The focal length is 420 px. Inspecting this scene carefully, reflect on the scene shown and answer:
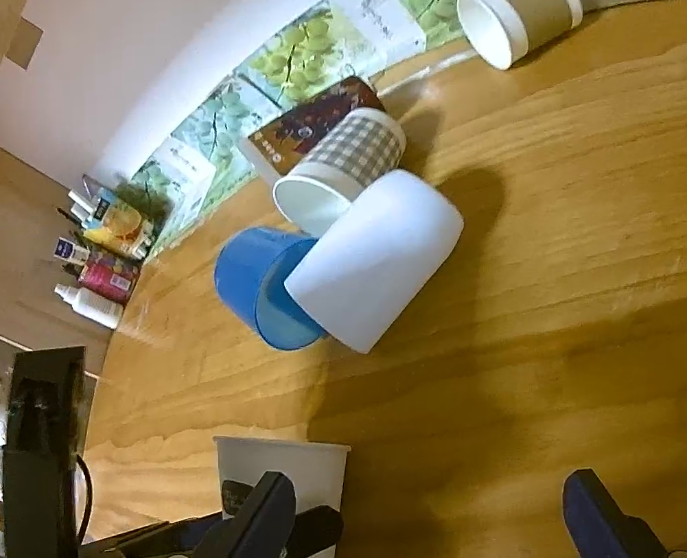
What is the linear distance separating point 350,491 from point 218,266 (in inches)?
7.38

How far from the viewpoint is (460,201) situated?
256 mm

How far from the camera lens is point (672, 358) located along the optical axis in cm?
13.3

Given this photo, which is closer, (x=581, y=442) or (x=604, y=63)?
(x=581, y=442)

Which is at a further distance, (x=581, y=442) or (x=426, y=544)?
(x=426, y=544)

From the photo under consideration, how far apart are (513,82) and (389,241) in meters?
0.188

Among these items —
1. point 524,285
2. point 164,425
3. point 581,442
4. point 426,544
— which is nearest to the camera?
point 581,442

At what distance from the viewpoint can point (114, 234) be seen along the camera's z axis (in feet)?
2.120

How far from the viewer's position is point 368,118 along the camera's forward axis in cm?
28.7

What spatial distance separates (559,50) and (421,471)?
0.325 metres

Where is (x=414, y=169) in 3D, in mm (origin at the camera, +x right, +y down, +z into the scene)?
(49, -81, 302)

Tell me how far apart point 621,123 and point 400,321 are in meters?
0.183

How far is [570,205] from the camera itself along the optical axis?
0.202 m

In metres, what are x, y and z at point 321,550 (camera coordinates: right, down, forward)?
(-0.015, 0.118, 0.160)

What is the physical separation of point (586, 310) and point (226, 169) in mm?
545

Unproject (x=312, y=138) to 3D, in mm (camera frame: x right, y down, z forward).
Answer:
(-28, -111, 324)

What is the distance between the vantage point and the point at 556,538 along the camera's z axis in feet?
0.423

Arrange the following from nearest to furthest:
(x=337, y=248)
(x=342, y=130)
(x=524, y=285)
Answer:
(x=524, y=285)
(x=337, y=248)
(x=342, y=130)

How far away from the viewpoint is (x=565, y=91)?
248 mm

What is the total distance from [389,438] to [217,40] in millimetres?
488

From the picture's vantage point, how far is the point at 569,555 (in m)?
0.122

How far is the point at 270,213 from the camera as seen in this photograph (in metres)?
0.420

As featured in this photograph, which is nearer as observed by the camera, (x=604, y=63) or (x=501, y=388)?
(x=501, y=388)
